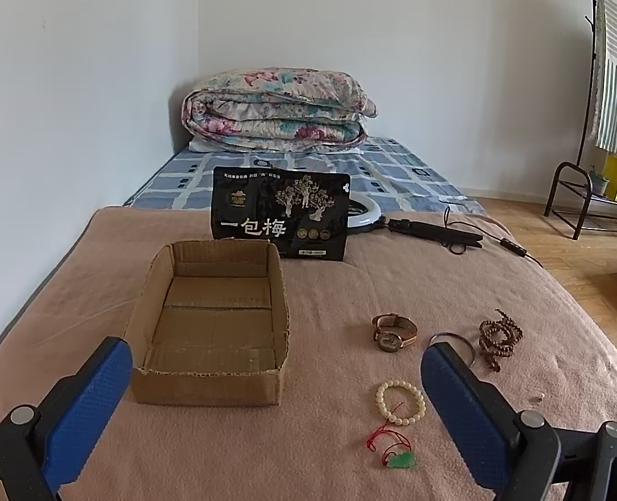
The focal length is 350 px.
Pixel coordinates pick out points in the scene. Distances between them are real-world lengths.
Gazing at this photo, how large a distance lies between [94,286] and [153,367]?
0.218 m

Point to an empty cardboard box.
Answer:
(215, 322)

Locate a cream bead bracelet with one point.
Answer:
[401,399]

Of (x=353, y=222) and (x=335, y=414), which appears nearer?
(x=335, y=414)

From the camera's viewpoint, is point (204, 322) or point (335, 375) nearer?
point (335, 375)

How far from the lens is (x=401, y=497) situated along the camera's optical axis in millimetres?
258

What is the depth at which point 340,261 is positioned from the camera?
620mm

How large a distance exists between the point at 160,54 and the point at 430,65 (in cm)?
137.8

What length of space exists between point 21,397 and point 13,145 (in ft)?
1.203

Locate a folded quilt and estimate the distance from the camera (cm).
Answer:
(277, 112), 125.8 cm

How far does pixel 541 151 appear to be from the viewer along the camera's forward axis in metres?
1.905

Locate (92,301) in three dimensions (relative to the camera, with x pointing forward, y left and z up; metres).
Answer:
(0.452, 0.322, -0.080)

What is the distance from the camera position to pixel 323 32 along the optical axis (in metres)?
1.522

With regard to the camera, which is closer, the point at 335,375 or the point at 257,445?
the point at 257,445

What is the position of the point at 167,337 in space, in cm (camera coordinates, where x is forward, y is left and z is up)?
(41.3, 17.8, -11.3)

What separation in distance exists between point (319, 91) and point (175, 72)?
0.569 meters

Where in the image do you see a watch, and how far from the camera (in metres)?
(394, 332), 0.463 metres

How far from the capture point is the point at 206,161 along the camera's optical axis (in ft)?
3.901

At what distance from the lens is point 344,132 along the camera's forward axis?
1.331 meters

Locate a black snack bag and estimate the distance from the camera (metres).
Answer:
(280, 214), 0.598 metres

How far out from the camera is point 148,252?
589 millimetres

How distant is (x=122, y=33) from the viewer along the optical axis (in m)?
0.678
